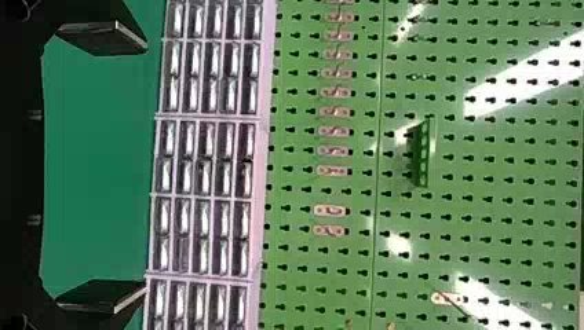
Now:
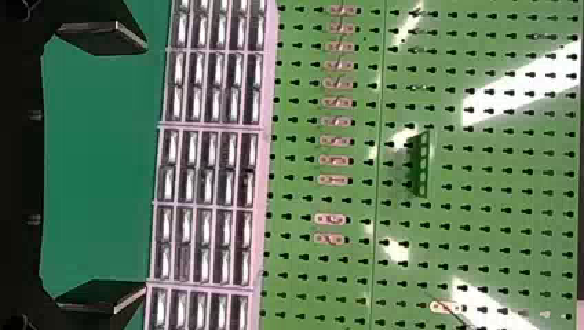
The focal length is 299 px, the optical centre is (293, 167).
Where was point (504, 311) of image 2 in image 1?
[506, 302]
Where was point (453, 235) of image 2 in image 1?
[454, 226]
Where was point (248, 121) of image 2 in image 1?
[245, 111]
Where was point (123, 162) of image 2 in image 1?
[119, 153]
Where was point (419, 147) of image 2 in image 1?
[419, 137]
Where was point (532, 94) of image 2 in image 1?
[534, 82]
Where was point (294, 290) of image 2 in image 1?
[293, 282]
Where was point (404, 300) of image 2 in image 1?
[405, 292]
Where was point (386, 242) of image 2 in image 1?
[386, 234]
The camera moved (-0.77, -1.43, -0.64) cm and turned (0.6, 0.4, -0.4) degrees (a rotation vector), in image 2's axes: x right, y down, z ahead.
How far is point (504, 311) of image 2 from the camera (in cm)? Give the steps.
In image 1: (506, 302)
Lens distortion: small
Without the rotation = (506, 302) rotated by (-0.6, -0.4, 0.4) degrees = (503, 307)
Parallax in y = 307 - 311 = -4 px, too small to triangulate
Estimated depth ≈ 71.8 cm
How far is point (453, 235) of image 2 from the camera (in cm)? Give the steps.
In image 1: (454, 226)
Lens distortion: small
Without the rotation = (454, 226) rotated by (-0.6, -0.4, 0.4) degrees = (451, 230)
Parallax in y = 230 - 235 = -5 px, too small to triangulate
Estimated depth ≈ 73.2 cm
